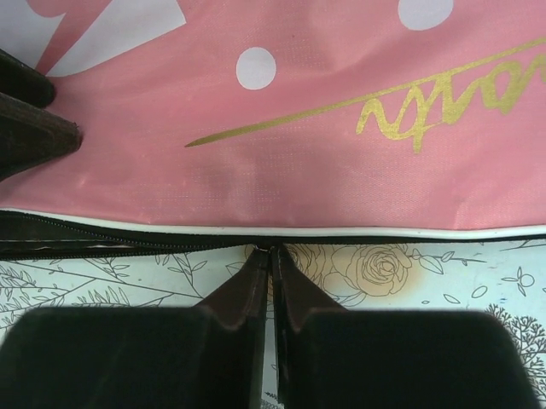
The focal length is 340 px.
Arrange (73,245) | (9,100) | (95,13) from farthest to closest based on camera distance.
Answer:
(73,245) → (95,13) → (9,100)

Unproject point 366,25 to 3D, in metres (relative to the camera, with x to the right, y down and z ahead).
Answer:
(0.034, -0.067, 0.121)

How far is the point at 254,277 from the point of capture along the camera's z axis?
10.1 centimetres

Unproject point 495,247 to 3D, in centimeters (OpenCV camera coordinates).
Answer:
(9.6, 1.7, 14.4)

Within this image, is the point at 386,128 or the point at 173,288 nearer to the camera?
the point at 386,128

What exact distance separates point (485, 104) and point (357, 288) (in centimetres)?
8.9

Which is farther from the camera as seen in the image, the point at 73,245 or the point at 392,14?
the point at 73,245

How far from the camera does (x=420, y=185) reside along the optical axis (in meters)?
0.12

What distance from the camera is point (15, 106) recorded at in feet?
0.36

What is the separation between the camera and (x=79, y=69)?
0.458 ft

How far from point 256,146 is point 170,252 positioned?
0.07m

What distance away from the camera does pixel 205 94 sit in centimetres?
13.3

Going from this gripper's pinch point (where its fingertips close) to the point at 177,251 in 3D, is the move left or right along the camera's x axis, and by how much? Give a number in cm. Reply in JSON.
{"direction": "left", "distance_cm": 4.3}

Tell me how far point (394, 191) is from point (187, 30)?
10.1cm

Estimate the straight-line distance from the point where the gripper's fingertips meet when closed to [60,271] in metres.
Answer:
0.11

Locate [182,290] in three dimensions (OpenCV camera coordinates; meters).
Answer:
(-0.044, 0.040, 0.160)

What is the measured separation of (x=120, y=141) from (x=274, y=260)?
8.1 centimetres

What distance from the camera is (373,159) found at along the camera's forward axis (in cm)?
12.4

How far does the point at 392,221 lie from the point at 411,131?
34 millimetres

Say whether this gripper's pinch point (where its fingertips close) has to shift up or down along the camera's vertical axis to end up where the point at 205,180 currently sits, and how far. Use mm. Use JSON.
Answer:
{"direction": "up", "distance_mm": 30}

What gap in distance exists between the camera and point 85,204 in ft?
0.44

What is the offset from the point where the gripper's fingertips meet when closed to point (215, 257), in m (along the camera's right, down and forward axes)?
(-0.026, 0.004, 0.007)

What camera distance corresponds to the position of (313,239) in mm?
128

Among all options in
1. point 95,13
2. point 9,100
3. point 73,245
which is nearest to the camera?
point 9,100

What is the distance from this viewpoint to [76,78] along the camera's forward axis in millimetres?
141

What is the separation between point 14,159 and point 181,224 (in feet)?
0.21
